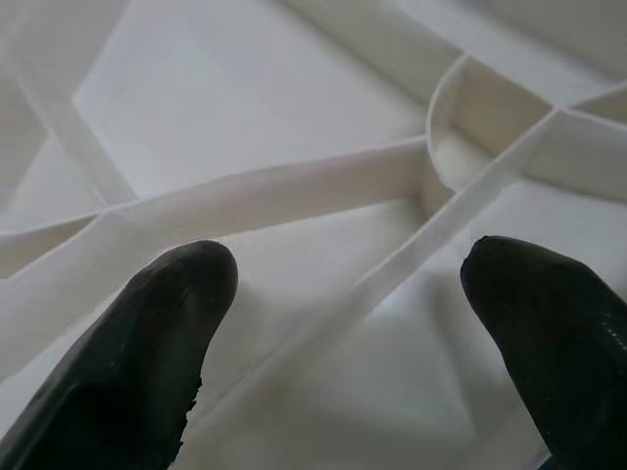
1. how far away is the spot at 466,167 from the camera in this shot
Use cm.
Depth: 13 centimetres.
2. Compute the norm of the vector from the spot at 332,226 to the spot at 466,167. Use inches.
About 2 inches apart.
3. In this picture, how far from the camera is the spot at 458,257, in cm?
Roughly 12 centimetres.
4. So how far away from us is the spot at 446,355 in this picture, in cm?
Around 11 centimetres.
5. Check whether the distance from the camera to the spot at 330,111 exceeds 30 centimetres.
no
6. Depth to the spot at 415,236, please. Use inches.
About 4 inches.
